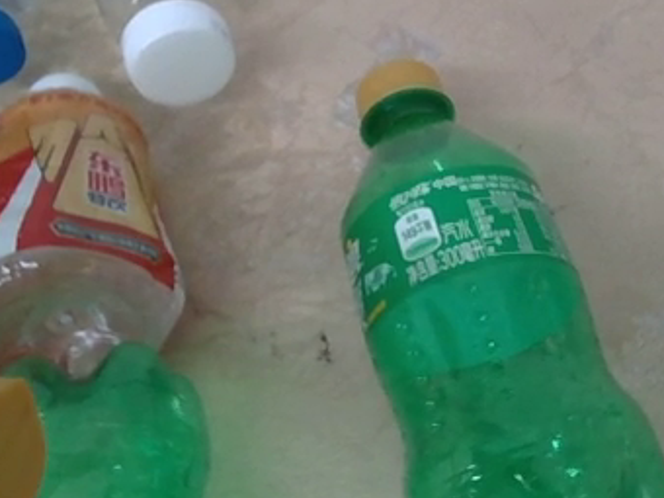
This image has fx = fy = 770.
fingertips to the green plastic bottle at (538,477), forward component along the gripper's pointing direction only? [millimetres] Roughly is fine. Number only. Answer: 46
Tell me if the tool tip is pointed at the green plastic bottle at (538,477) with no more than 50 mm of miss. Reply YES or NO. Answer: NO
